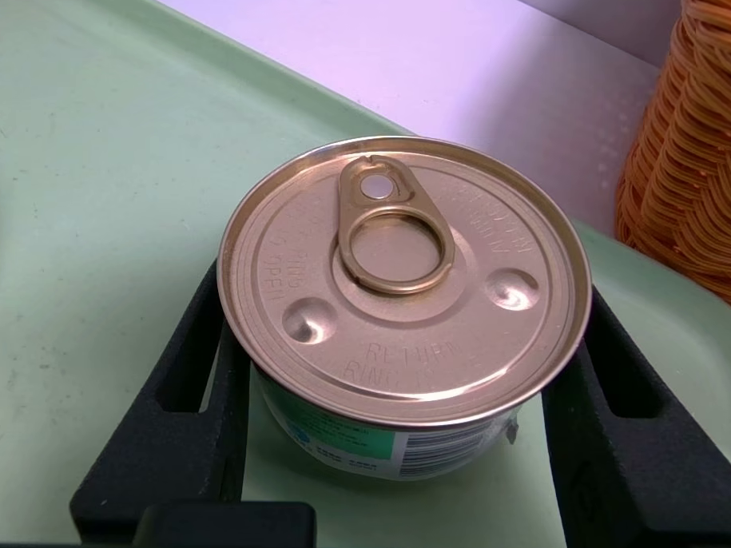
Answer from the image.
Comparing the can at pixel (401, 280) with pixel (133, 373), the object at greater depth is pixel (133, 373).
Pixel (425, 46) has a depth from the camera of 23.6 cm.
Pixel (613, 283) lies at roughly 16.5 cm from the camera.
